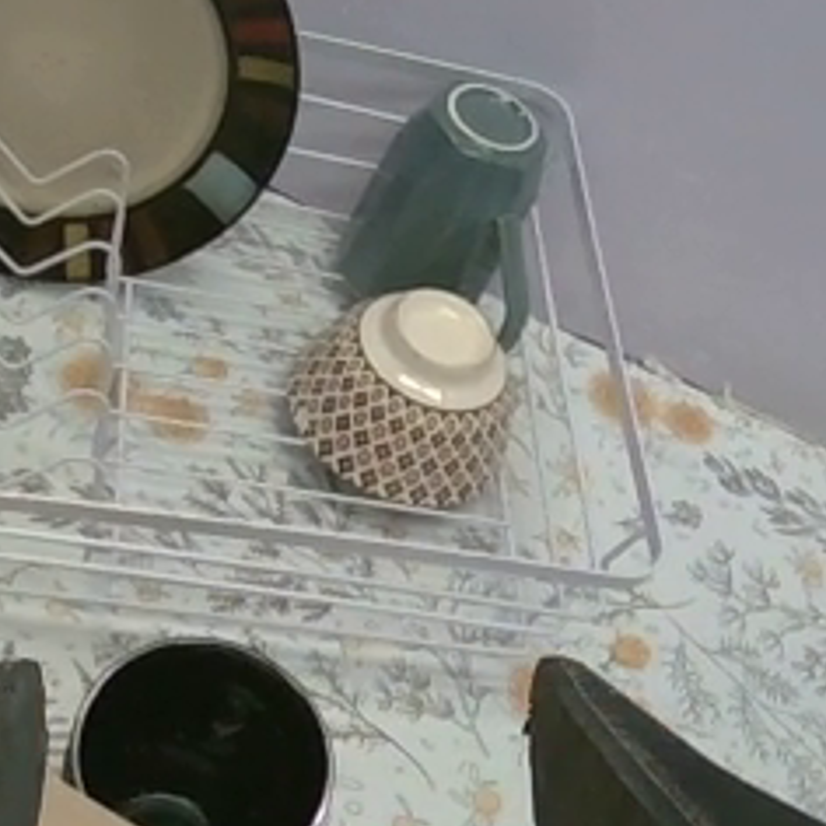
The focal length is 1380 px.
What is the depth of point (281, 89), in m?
0.62
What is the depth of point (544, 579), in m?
0.66
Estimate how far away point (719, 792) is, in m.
0.10
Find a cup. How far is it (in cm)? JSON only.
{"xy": [439, 218], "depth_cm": 68.2}
